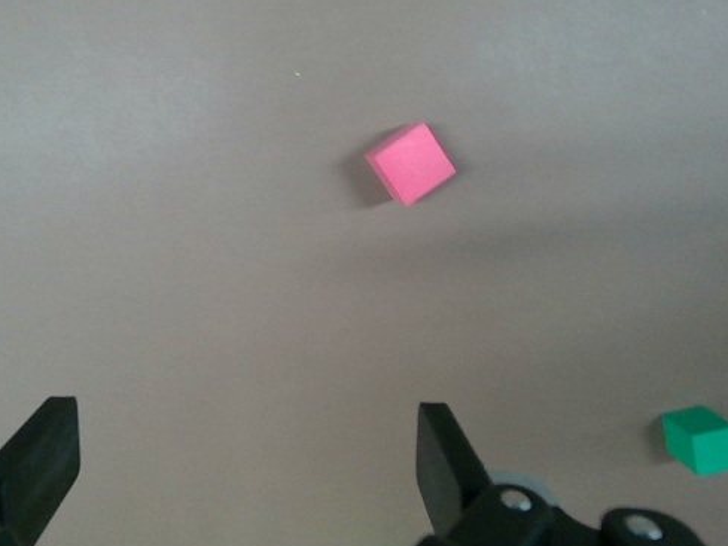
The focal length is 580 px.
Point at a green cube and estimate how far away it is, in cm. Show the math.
Position in the image: (701, 441)
Edges: (695, 406), (708, 473)
Span in pixels = sqrt((708 - 695)**2 + (473 - 406)**2) = 68 px
Physical span ~ 7.1 cm
Distance = focal length * physical span / span in pixels = 580 * 7.1 / 68 = 60.6 cm
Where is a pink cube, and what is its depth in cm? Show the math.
Position in the image: (410, 162)
Edges: (383, 181), (438, 145)
Span in pixels = sqrt((438 - 383)**2 + (181 - 145)**2) = 66 px
Physical span ~ 6.3 cm
Distance = focal length * physical span / span in pixels = 580 * 6.3 / 66 = 55.4 cm
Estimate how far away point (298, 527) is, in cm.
67.9
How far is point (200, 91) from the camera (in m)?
0.608
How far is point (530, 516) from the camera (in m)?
0.100
